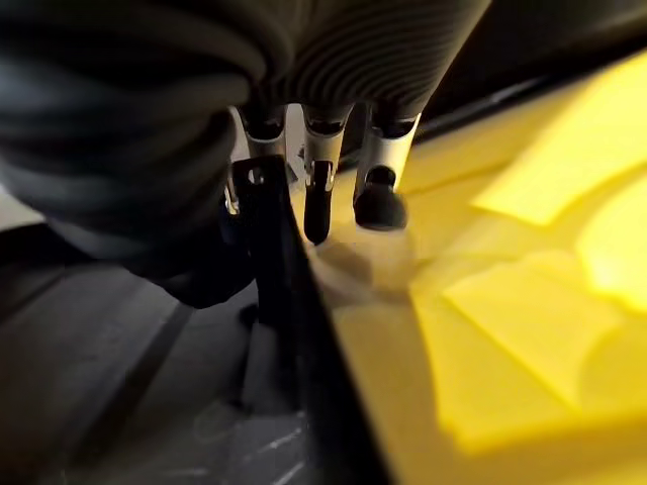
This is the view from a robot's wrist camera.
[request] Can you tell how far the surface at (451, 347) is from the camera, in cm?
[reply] 13.5 cm.
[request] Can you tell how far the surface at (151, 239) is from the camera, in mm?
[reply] 74 mm.
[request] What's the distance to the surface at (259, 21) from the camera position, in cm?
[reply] 5.1 cm.
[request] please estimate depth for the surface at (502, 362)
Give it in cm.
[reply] 12.6 cm.
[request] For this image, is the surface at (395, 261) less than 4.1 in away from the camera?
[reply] No.
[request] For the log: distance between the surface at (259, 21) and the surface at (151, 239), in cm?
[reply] 4.9 cm.
